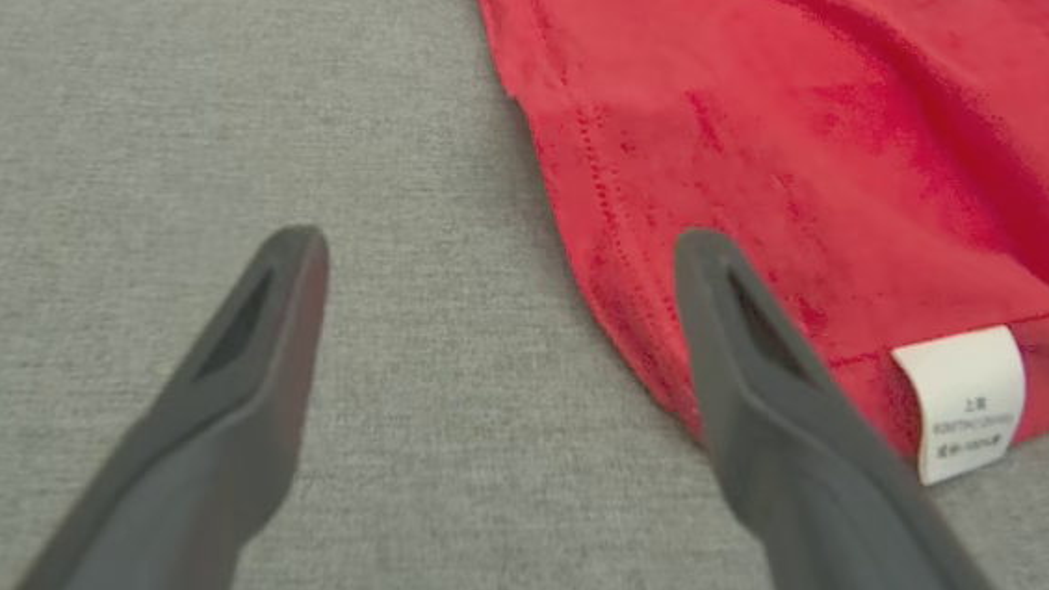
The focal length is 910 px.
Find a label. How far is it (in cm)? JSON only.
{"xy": [964, 370], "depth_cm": 18.9}
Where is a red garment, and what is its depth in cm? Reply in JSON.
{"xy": [988, 141], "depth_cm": 23.6}
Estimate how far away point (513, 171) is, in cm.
25.3
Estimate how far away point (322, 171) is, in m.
0.24
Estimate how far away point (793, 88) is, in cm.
24.5
